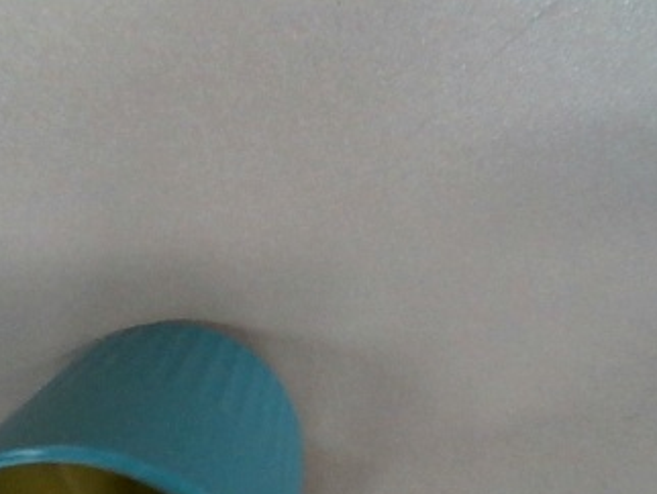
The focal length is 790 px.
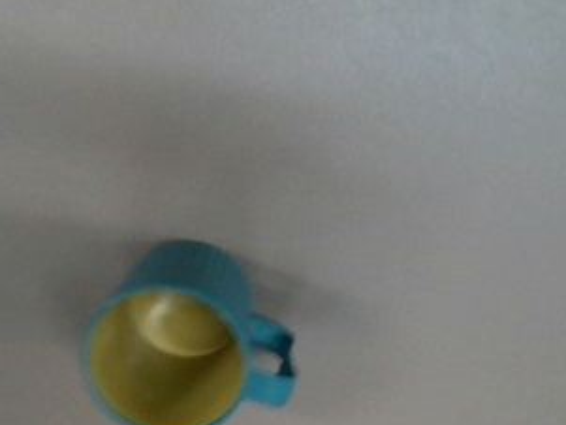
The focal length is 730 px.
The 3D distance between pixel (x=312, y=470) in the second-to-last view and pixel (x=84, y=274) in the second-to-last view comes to eight centimetres.
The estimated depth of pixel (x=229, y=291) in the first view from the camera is twenty-two centimetres.
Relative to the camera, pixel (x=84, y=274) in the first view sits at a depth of twenty-two centimetres.
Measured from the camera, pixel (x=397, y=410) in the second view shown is forty-four centimetres away.
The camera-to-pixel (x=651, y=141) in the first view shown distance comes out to twenty-two centimetres.
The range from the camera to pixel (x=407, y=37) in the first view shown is twenty-one centimetres.
